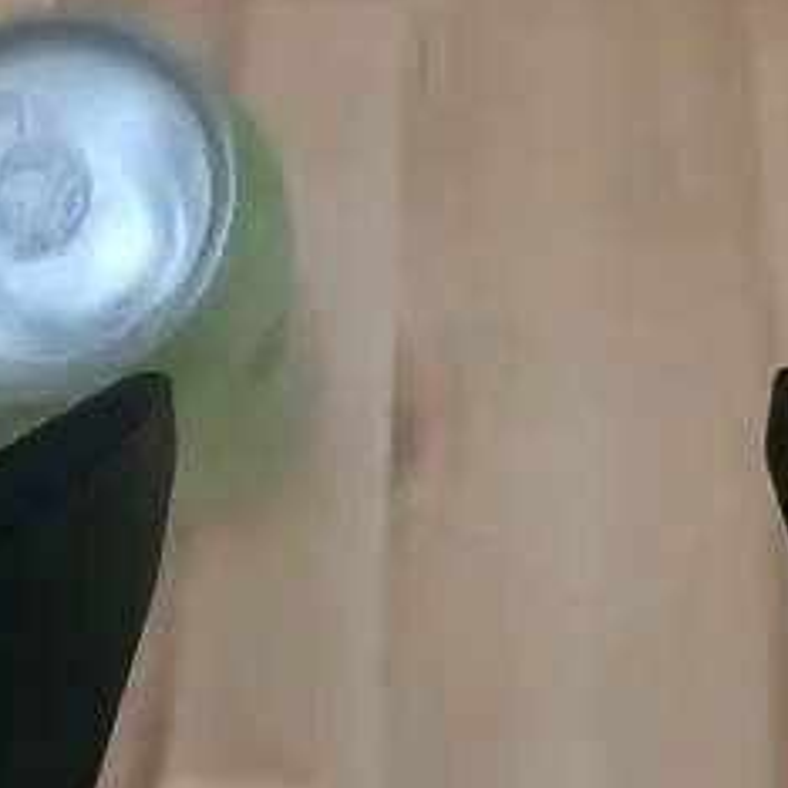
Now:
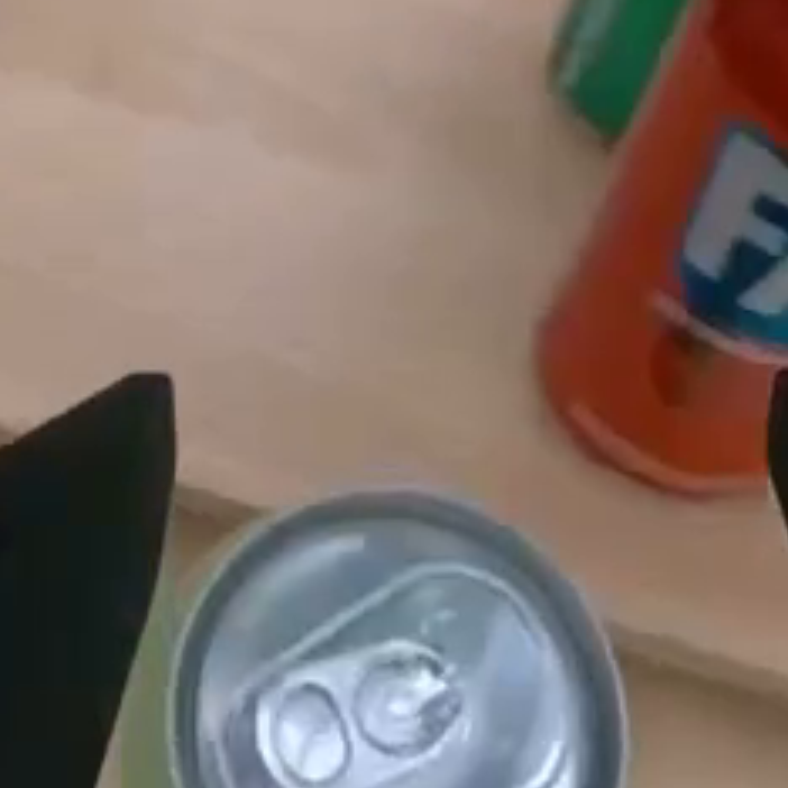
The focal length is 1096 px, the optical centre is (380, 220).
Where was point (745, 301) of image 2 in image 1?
out of view
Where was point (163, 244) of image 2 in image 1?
out of view
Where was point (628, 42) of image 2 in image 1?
out of view
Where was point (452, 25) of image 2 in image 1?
out of view
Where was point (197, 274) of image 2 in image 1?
out of view
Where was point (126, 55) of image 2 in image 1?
out of view
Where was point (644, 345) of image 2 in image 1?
out of view
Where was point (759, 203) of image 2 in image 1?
out of view
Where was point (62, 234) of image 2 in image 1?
out of view
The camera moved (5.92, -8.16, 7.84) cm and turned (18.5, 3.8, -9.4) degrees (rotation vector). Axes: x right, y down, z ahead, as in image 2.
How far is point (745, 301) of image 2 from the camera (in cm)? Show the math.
Same point in image 1: out of view, so can't triangulate
Depth by eye: about 17.7 cm
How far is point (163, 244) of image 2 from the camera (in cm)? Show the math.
Same point in image 1: out of view, so can't triangulate
Depth by eye: about 24.9 cm
